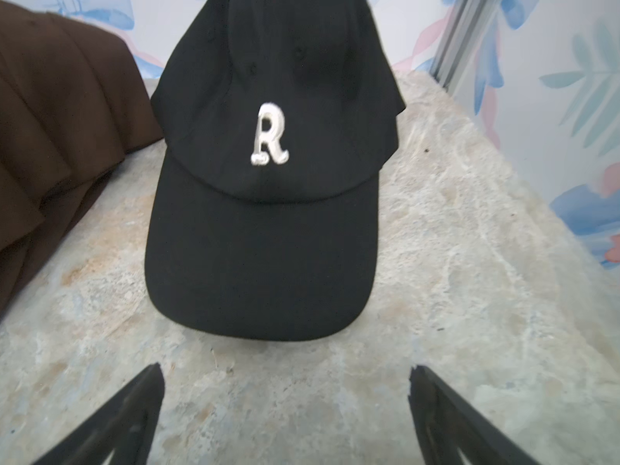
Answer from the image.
For the tool tip to get to the black cap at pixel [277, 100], move it 0.4 in left, 3.3 in up and 4.3 in forward.
I can touch the fabric at pixel [44, 110] with my fingertips by moving 6.8 in left, 3.1 in up and 5.3 in forward.
